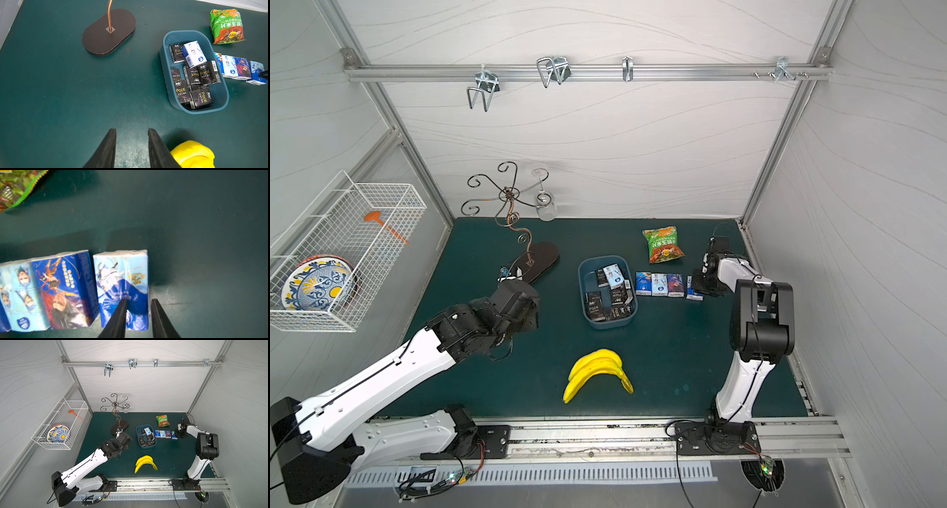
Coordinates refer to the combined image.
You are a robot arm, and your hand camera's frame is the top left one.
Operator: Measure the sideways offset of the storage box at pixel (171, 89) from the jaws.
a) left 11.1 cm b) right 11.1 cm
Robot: b
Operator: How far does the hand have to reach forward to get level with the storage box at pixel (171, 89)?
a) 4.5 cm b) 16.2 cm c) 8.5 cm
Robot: b
